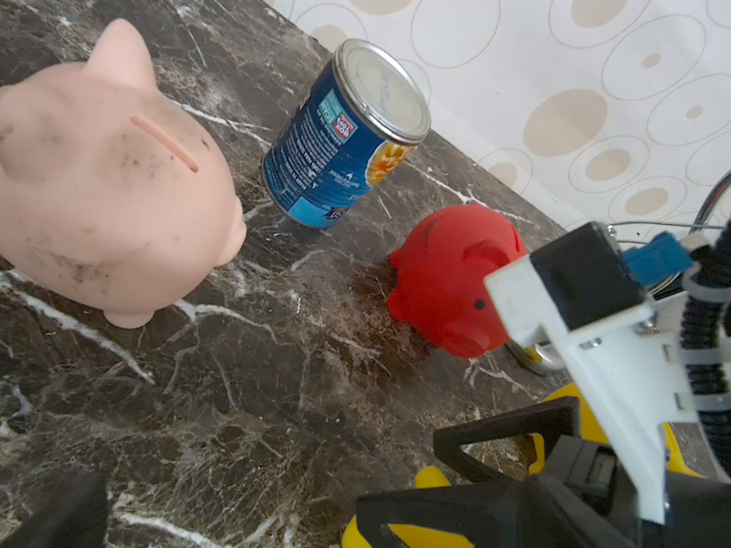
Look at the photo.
Between the surface at (x=59, y=195) and the surface at (x=244, y=102), the one that lies farther from the camera is the surface at (x=244, y=102).
The image puts the surface at (x=551, y=270) at a depth of 16.3 cm.
The surface at (x=39, y=477) is farther from the camera than the surface at (x=29, y=140) by 4.3 cm.
The surface at (x=629, y=386) lies at roughly 15.7 cm from the camera.
In the real scene, the surface at (x=244, y=102) and the surface at (x=59, y=195) are separated by 24.9 cm, point to point.
